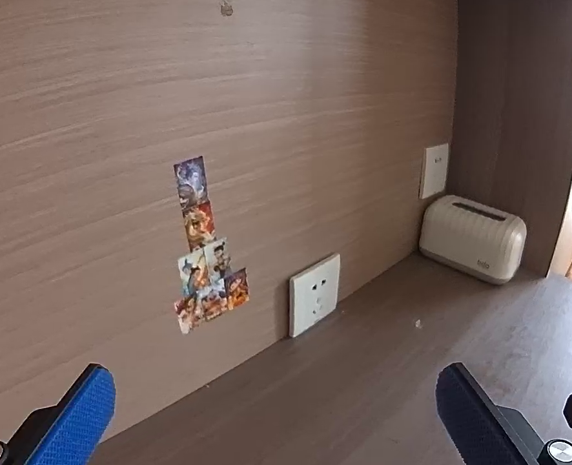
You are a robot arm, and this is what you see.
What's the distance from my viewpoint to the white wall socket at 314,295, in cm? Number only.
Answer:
46.9
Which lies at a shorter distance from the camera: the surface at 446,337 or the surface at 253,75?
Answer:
surface at 253,75
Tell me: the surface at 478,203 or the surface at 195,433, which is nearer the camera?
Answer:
surface at 195,433
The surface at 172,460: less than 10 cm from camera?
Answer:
no
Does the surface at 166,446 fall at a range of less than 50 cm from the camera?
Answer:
yes
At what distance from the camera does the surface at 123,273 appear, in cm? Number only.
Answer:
29.6
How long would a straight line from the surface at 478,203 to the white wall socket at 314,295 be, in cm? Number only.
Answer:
36.5
